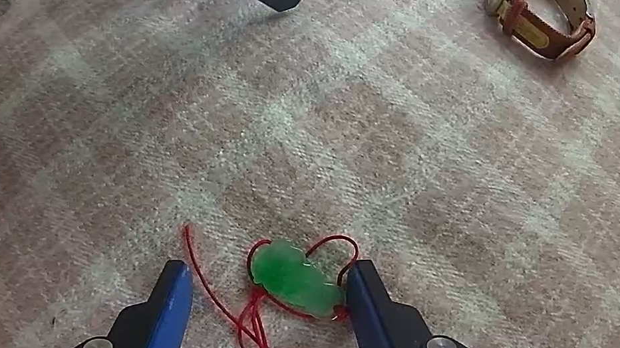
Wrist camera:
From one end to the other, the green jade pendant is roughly 3.0 centimetres.
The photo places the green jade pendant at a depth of 12.2 centimetres.
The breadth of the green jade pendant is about 1.5 centimetres.
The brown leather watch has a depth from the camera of 15.1 centimetres.
